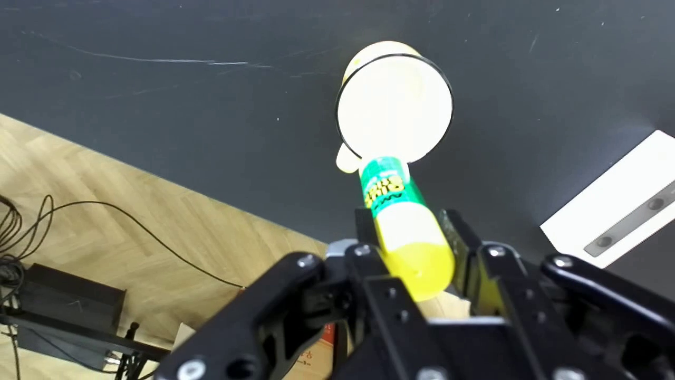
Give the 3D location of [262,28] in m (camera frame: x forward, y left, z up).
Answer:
(0.362, 0.072, 0.153)

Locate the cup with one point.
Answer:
[366,56]

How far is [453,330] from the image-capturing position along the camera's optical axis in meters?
0.093

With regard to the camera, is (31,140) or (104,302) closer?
(31,140)

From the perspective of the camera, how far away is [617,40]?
362 millimetres

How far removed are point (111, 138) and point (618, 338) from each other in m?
0.468

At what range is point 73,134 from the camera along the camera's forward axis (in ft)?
1.391

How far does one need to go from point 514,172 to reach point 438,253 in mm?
336

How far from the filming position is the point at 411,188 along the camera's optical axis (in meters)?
0.181

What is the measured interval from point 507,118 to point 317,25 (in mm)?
215

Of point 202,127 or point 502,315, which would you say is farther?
point 202,127

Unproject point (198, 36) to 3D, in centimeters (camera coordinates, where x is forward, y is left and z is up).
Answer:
(36.8, 13.4, 14.8)

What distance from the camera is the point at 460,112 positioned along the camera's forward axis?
400mm

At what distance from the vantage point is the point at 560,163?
1.408 ft

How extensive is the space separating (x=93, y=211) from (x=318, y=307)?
152.8cm

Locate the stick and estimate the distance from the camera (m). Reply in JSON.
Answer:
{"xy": [387, 185], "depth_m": 0.182}

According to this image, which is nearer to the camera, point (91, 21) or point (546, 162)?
point (91, 21)

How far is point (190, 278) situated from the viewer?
5.064 ft

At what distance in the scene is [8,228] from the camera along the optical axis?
141.6cm
